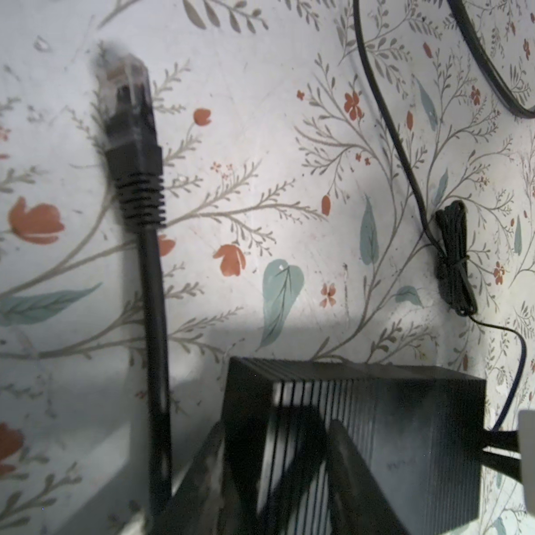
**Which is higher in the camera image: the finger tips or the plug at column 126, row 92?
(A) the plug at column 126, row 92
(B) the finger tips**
A

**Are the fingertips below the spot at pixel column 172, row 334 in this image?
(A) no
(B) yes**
B

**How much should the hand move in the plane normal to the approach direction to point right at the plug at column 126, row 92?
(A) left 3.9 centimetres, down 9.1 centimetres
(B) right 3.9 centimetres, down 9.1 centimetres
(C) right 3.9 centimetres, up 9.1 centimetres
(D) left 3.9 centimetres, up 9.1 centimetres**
D

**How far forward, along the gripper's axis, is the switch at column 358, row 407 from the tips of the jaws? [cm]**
1.3 centimetres

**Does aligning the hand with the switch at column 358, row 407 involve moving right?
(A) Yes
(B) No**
A

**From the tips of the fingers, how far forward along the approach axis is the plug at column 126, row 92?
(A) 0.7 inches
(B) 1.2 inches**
B

